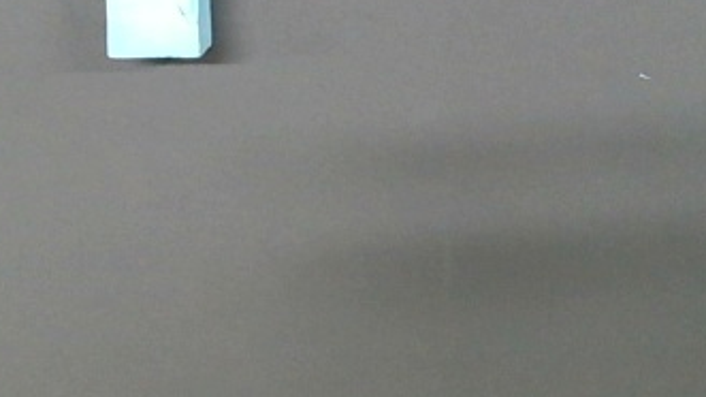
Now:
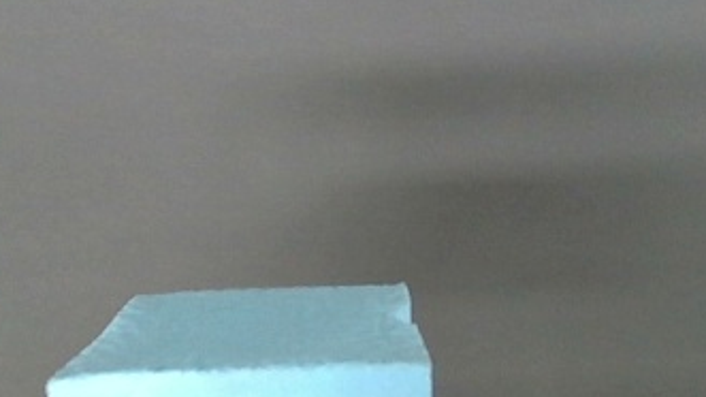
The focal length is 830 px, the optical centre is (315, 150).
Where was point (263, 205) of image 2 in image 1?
[213, 94]
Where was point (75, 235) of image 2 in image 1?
[60, 121]
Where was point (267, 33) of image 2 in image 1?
out of view
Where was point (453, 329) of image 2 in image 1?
[374, 201]
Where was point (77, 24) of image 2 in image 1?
out of view
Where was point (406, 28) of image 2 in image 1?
out of view
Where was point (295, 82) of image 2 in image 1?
out of view
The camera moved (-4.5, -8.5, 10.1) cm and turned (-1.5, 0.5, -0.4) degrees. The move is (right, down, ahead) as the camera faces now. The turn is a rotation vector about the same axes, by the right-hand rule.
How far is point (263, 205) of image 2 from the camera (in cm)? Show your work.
Same point in image 1: (213, 94)
Lens distortion: small
With the camera's turn undone = (213, 94) rotated by (1.5, -0.5, 0.4) degrees = (206, 71)
Parallax in y = 71 - 205 = -134 px
Pixels from centre = 71 - 150 = -79 px
Depth = (focal length * move down - pixels from centre * move ahead) / parallax = (830 * (-8.5) - (-79) * 10.1) / (-134) = (-7055 - (-797.9)) / (-134) = -6257.1 / (-134) = 46.7 cm
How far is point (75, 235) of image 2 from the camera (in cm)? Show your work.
Same point in image 1: (60, 121)
Lens distortion: small
With the camera's turn undone = (60, 121) rotated by (1.5, -0.5, 0.4) degrees = (52, 97)
Parallax in y = 97 - 235 = -138 px
Pixels from centre = 97 - 150 = -53 px
Depth = (focal length * move down - pixels from centre * move ahead) / parallax = (830 * (-8.5) - (-53) * 10.1) / (-138) = (-7055 - (-535.3)) / (-138) = -6519.7 / (-138) = 47.2 cm
